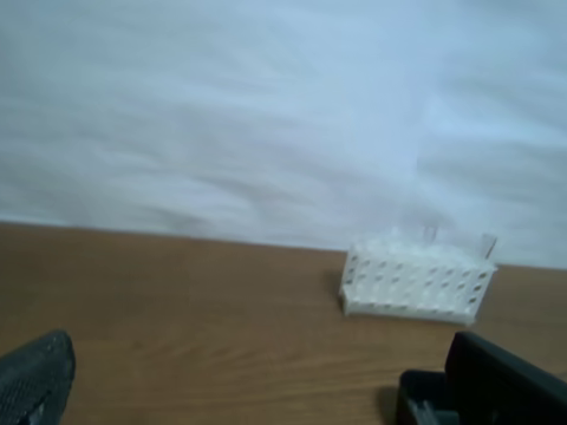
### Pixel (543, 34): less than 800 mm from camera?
Yes.

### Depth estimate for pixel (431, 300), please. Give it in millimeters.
Approx. 518 mm.

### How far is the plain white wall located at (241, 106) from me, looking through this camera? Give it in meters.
Approx. 0.585 m.

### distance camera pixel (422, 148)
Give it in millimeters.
Approx. 634 mm.

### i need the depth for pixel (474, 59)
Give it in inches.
Approx. 23.2 in.

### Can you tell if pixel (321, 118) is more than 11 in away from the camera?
Yes.

